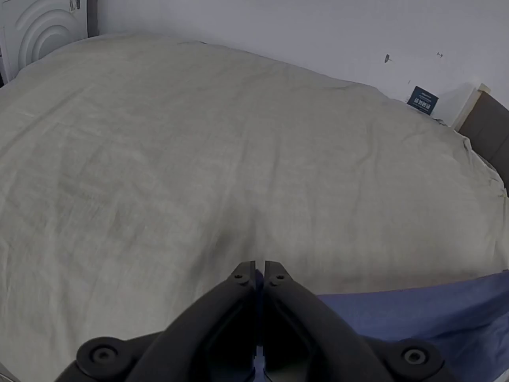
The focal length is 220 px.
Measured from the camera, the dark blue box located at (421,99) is 38.3 in away.
